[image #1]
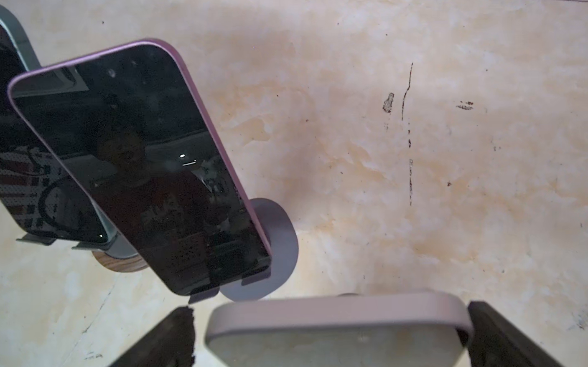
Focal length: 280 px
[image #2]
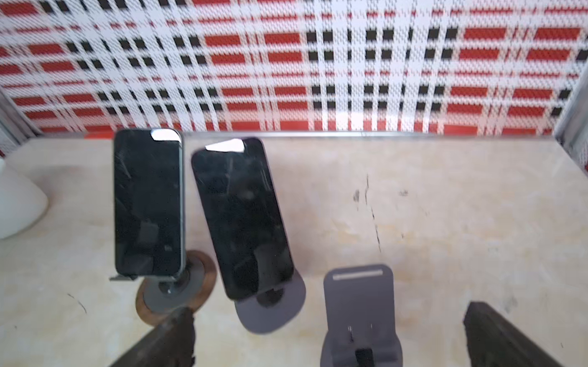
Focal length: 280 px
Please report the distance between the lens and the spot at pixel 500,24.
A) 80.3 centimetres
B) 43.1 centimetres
B
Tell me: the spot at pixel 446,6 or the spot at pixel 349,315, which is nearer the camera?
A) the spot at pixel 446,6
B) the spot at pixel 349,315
B
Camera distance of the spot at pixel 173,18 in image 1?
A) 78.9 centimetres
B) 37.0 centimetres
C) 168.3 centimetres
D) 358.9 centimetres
B
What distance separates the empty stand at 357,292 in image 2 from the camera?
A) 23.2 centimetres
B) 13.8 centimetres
A
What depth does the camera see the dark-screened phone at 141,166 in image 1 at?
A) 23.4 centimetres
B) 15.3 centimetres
B
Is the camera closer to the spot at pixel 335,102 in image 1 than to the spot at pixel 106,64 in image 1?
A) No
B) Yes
A
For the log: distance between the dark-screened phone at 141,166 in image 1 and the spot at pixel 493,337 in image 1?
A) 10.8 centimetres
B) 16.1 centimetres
B
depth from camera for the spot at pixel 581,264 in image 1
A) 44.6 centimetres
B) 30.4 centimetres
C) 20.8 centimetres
C
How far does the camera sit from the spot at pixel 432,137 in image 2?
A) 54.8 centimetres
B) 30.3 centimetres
A
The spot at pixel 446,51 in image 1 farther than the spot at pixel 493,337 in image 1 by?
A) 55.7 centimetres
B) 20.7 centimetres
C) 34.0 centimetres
B
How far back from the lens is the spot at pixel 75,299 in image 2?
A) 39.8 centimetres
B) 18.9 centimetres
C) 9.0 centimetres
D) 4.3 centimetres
A
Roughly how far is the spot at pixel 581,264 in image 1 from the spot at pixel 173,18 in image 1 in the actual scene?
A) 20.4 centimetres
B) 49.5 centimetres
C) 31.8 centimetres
B
